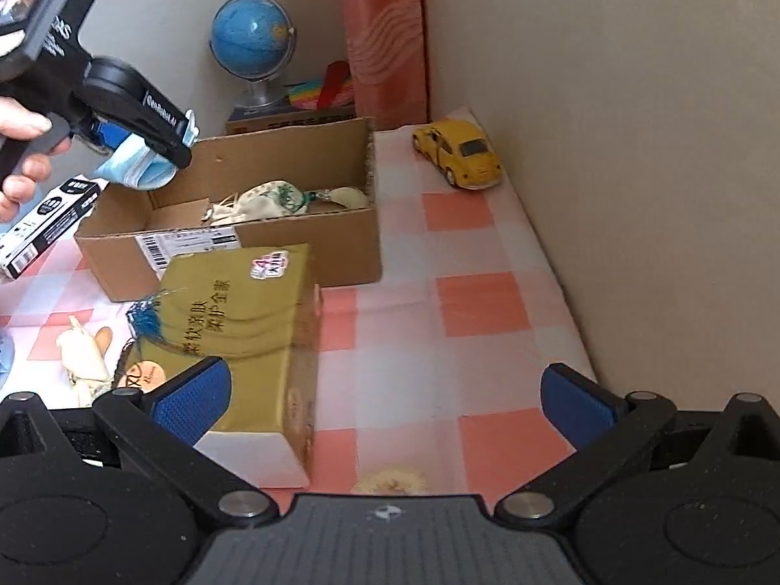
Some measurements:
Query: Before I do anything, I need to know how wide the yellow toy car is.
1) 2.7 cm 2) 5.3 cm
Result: 2) 5.3 cm
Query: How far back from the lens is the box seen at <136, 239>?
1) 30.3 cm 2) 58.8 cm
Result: 1) 30.3 cm
